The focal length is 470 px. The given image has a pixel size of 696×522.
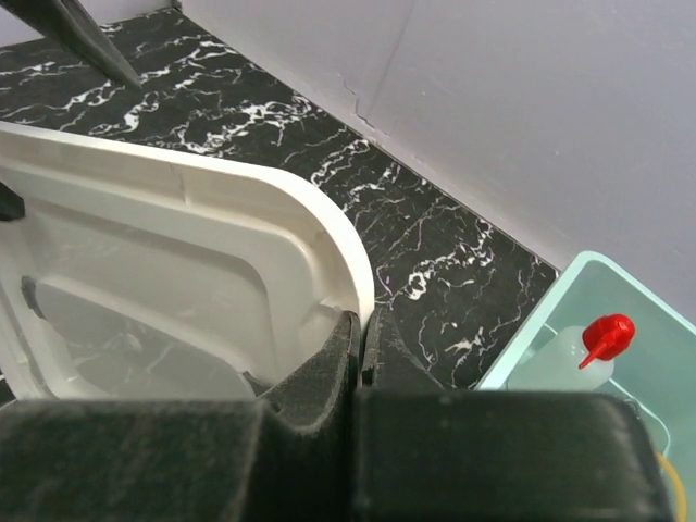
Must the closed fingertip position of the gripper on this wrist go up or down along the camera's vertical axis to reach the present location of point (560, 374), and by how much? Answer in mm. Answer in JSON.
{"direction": "down", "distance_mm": 84}

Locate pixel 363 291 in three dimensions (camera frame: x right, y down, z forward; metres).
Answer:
(0.005, 0.009, 0.142)

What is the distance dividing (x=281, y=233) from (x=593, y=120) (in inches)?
20.64

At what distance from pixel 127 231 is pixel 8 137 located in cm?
6.8

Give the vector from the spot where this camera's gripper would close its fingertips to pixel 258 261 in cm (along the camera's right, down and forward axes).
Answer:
(-3.5, -1.9, 0.9)

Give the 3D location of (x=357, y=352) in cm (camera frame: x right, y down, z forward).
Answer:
(0.2, 2.2, 11.2)

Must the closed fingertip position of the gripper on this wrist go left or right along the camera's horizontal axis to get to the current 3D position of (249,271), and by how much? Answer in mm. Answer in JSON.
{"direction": "left", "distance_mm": 39}

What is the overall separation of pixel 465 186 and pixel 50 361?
540mm

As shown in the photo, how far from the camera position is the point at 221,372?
0.20 meters

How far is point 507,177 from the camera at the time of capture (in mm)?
634

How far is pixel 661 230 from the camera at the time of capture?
55.7 cm

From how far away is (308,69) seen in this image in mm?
716

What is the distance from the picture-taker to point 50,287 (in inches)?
9.55

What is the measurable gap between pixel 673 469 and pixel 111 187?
0.50 meters

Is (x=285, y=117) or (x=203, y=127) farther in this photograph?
(x=285, y=117)

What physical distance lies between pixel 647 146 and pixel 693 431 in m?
0.32

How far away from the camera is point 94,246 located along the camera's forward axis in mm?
210

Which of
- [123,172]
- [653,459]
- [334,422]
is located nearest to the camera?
[653,459]

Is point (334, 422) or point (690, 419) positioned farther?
point (690, 419)

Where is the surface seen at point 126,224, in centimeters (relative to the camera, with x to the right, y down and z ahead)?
(-8.4, -1.4, 18.8)

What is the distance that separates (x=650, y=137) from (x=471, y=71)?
22.8 cm

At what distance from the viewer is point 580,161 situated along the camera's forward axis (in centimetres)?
57.0

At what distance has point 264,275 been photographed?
0.16 meters

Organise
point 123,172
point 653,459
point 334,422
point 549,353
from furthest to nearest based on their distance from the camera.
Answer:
point 549,353 > point 123,172 > point 334,422 > point 653,459

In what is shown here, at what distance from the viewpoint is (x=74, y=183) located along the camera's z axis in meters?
0.19

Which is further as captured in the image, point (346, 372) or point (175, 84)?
point (175, 84)

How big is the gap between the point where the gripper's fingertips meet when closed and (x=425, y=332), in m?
0.37
